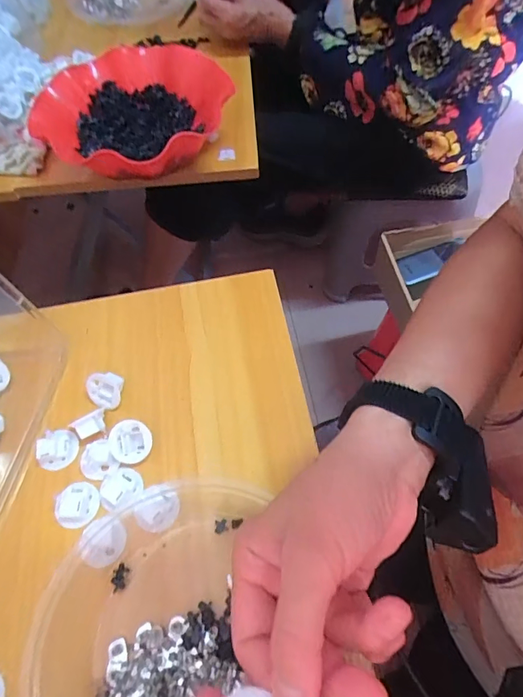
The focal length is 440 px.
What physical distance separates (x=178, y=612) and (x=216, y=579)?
0.031 m

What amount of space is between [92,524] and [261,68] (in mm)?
661

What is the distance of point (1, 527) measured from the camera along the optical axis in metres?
0.330

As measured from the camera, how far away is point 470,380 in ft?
0.804

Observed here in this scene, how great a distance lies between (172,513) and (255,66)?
2.131ft

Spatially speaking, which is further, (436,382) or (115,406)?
(115,406)

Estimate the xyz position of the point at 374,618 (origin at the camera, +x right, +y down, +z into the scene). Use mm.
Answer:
(47, 112, 180)

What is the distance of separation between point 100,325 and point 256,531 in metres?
0.270

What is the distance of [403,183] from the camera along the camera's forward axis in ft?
2.452

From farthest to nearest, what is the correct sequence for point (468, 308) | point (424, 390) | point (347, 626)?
1. point (468, 308)
2. point (424, 390)
3. point (347, 626)

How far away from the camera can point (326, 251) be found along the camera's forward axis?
1148 mm

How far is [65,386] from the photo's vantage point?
0.380m

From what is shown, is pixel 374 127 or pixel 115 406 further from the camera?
pixel 374 127

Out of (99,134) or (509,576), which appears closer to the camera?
(509,576)

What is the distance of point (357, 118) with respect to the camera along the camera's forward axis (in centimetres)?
65.8

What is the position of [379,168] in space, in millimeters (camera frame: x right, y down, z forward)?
(195, -298, 719)

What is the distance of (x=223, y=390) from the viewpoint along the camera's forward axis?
384 mm

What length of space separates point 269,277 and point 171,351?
122 mm

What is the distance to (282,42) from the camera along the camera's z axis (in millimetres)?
632

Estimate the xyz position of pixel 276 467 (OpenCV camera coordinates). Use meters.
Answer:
(0.012, 0.094, 0.345)

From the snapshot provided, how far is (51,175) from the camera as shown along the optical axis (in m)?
0.526

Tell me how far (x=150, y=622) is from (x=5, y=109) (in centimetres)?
63.2

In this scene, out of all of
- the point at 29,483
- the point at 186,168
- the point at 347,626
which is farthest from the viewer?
the point at 186,168
